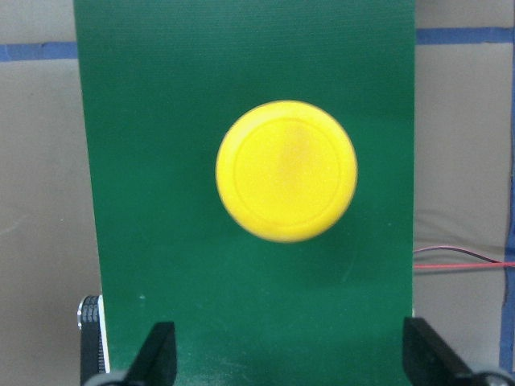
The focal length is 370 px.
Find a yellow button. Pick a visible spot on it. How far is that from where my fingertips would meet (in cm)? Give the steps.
Where the fingertips would meet: at (286, 327), depth ≈ 16.0 cm
Yellow button: at (286, 164), depth ≈ 13.6 cm
Ahead = object depth − fingertip depth = 13.6 − 16.0 = -2.4 cm
Right of the fingertips ≈ -0.2 cm
Down from the fingertips ≈ -6.8 cm
Distance = √(ahead² + right² + down²) = √((-2.4)² + (-0.2)² + (-6.8)²) = 7.2 cm
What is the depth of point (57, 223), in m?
0.245
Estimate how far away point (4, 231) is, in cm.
24.4
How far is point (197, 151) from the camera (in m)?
0.171
